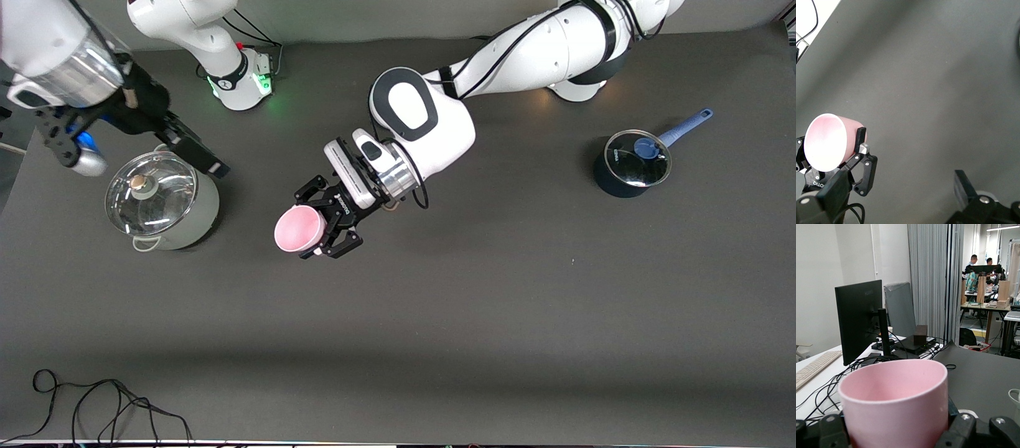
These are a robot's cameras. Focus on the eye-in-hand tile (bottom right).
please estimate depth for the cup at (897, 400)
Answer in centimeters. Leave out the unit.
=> 8.9
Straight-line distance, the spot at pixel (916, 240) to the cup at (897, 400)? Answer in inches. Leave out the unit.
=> 103.3
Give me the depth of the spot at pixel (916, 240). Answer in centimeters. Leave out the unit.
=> 237.6
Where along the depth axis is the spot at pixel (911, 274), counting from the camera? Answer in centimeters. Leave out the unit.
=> 256.0
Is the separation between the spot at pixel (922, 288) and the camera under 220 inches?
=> yes
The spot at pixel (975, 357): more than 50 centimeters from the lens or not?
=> yes
